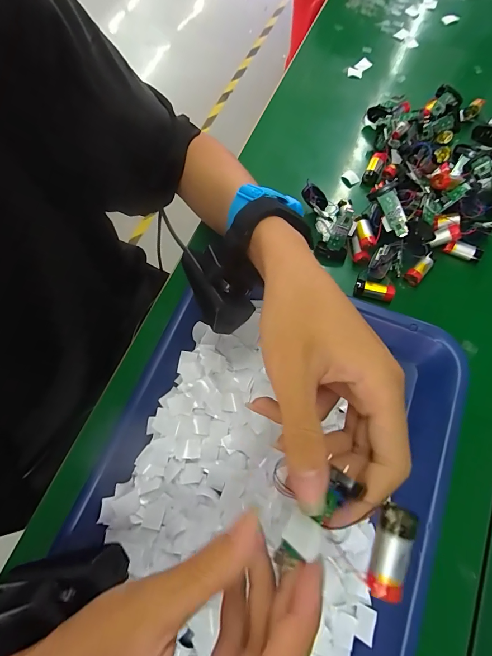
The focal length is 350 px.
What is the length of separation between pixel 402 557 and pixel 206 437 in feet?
0.59

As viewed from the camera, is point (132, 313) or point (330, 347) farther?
point (132, 313)

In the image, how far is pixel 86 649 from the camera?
0.15m

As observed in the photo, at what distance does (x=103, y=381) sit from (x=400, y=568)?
30.1cm

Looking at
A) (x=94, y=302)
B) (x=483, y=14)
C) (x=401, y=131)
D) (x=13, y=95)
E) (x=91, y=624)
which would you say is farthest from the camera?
(x=483, y=14)

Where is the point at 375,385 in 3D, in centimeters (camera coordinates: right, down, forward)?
(6.2, 2.7, 16.7)

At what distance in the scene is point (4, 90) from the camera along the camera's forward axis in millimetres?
189

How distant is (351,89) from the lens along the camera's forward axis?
0.44 metres

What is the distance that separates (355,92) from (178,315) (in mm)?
379

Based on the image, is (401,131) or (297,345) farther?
(401,131)

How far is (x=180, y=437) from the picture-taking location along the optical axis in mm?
307

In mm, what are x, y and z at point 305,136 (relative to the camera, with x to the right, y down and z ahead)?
(82, -262, 465)

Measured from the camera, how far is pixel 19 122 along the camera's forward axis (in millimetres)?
201

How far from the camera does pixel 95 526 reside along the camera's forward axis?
27.8 centimetres

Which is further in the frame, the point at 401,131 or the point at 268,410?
the point at 401,131

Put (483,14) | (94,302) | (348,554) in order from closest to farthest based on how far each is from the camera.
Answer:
(348,554) < (94,302) < (483,14)

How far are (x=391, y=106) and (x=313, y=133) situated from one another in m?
0.10

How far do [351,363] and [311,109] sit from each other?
0.42 meters

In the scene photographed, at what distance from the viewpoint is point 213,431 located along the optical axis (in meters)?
0.30

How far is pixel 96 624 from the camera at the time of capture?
0.520 ft

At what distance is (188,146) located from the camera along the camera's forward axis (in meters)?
0.32

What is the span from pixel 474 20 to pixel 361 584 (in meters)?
0.69

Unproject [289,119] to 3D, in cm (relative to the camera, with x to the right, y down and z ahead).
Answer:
(6.1, -28.7, 46.7)
